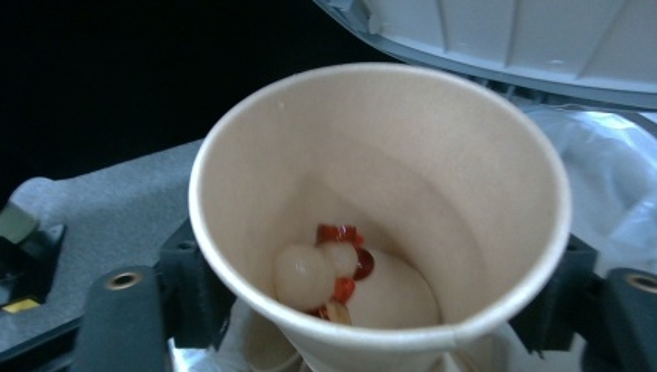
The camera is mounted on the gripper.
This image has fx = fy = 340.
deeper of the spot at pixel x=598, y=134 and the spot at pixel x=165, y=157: The spot at pixel x=165, y=157
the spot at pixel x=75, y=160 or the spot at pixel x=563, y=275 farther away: The spot at pixel x=75, y=160
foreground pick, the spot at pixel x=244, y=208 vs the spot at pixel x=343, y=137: The spot at pixel x=244, y=208
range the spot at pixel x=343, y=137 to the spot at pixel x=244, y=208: 4.5 centimetres
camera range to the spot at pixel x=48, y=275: 116.8 centimetres
